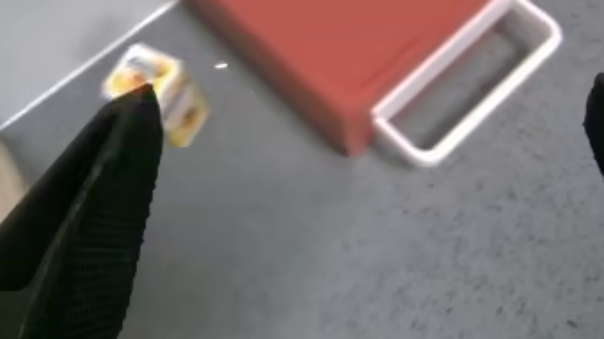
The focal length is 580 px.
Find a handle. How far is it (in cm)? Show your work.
Location: (510, 0)
Endpoints: (439, 49), (496, 108)
Apparent size = sqrt((496 - 439)^2 + (108 - 49)^2) = 82 px
Physical size: about 5.7 cm
Depth = focal length * physical size / apparent size = 580 * 5.7 / 82 = 40.3 cm
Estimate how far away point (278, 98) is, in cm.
46.5
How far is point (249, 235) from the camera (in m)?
0.423
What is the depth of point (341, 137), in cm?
40.3
